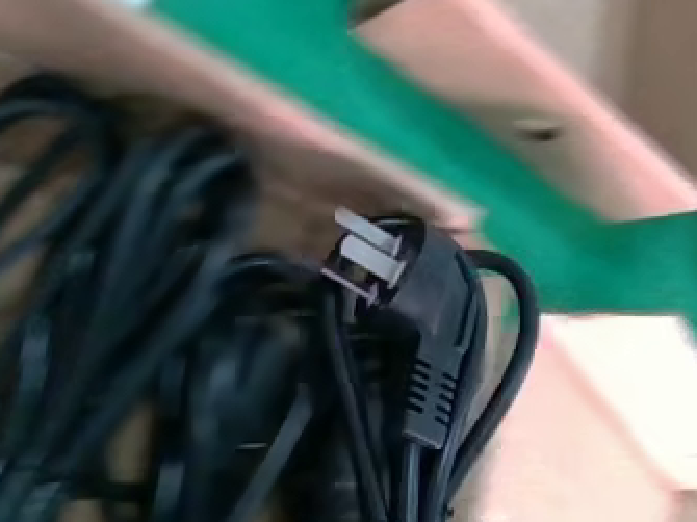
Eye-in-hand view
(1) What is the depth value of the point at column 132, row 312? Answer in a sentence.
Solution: It's about 20.4 cm away.
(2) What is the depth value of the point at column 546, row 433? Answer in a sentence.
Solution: It's about 29.9 cm away.
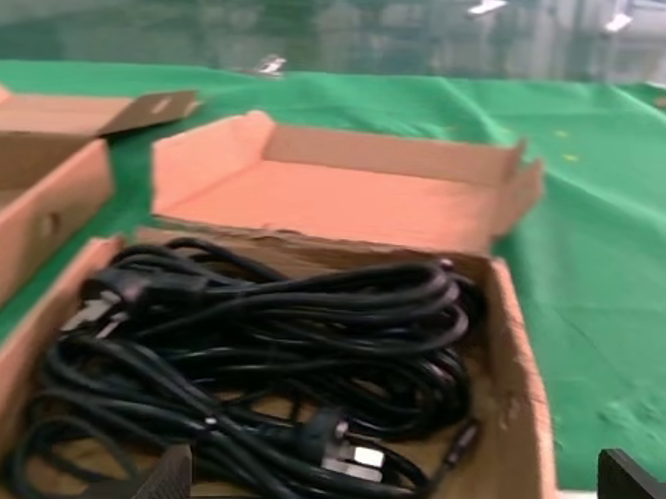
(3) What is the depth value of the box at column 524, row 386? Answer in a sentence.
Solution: It's about 24.8 cm away.
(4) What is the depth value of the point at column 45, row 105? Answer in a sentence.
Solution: It's about 67.9 cm away.
